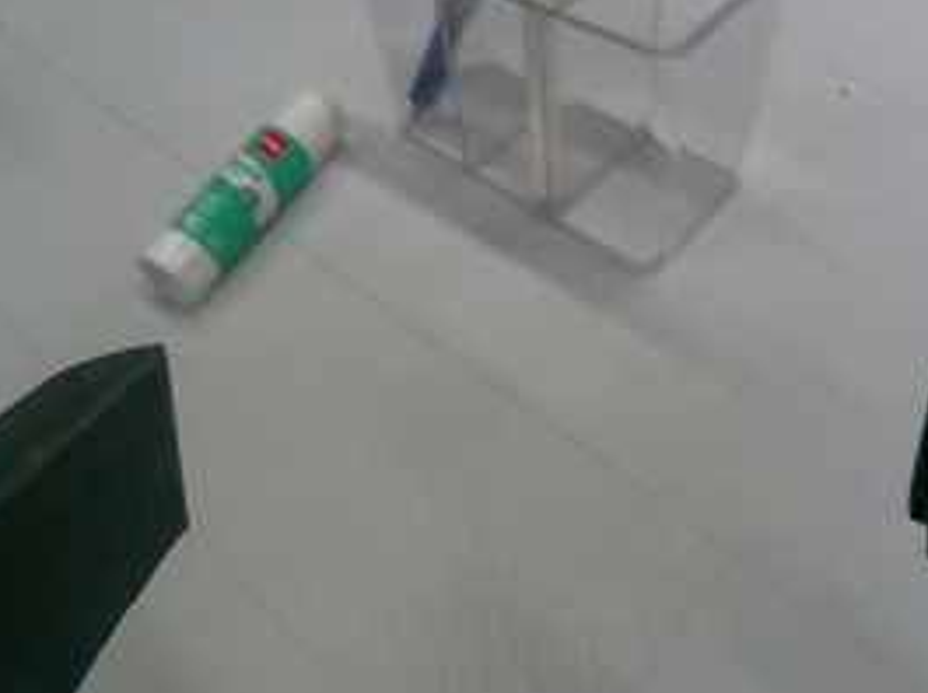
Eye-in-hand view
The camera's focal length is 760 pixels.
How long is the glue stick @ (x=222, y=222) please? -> 10 cm
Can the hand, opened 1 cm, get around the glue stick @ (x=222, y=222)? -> no
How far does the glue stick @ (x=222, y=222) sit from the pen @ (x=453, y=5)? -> 11 cm
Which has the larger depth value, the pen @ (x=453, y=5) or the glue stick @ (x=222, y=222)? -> the glue stick
